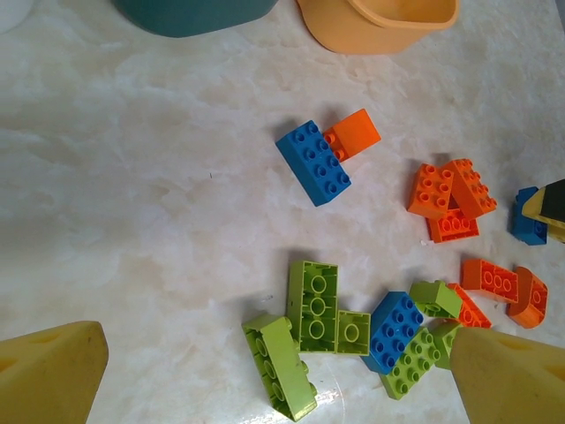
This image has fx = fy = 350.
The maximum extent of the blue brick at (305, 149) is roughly 6.1 centimeters.
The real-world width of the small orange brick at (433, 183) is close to 3.6 centimeters.
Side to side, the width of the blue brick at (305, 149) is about 3.5 centimeters.
